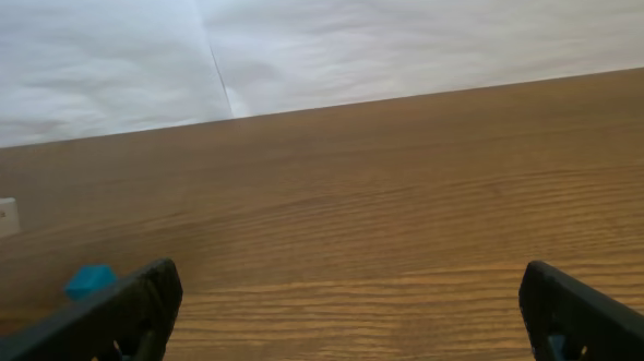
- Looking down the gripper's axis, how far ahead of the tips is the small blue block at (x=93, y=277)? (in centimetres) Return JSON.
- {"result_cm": 15.7}
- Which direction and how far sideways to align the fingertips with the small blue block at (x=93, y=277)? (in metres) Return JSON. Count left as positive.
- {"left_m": 0.233}
